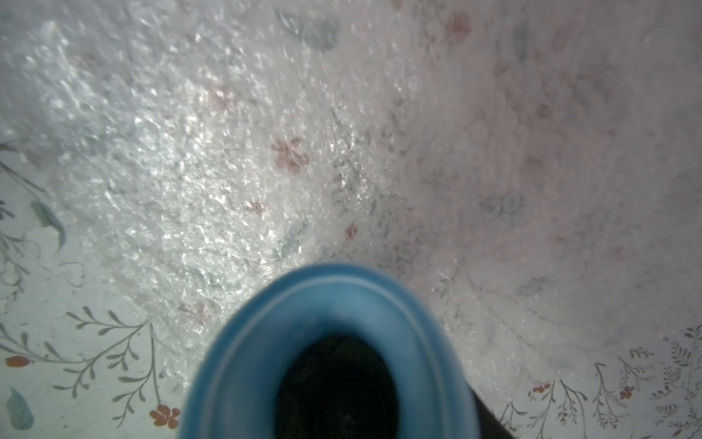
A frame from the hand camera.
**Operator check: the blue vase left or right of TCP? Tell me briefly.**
Left.

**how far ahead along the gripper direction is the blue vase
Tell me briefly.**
Roughly 0.3 in.

